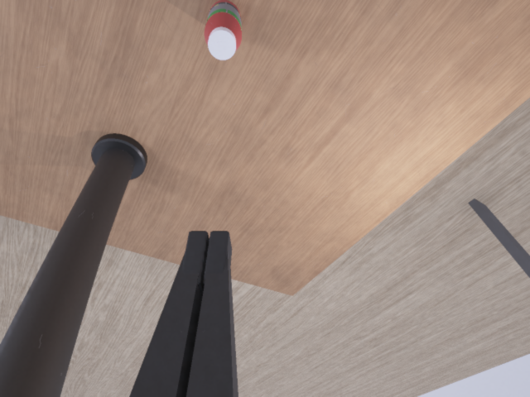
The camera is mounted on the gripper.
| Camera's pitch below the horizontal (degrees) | 48 |
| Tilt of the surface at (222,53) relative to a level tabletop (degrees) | 0 |
